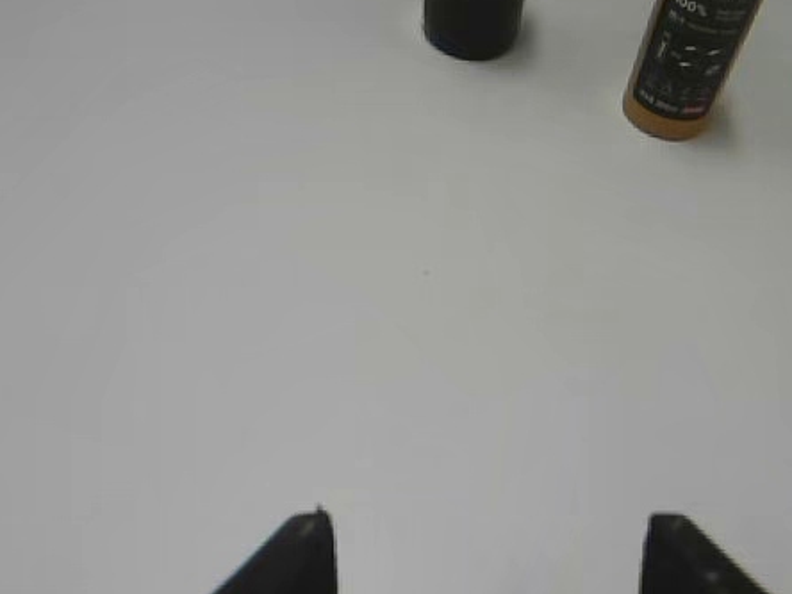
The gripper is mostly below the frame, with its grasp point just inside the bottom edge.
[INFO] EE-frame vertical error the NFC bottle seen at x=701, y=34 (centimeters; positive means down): -6.4
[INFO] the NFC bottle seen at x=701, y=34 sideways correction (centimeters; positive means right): 11.4
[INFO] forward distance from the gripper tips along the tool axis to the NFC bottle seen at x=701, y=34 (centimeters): 38.7
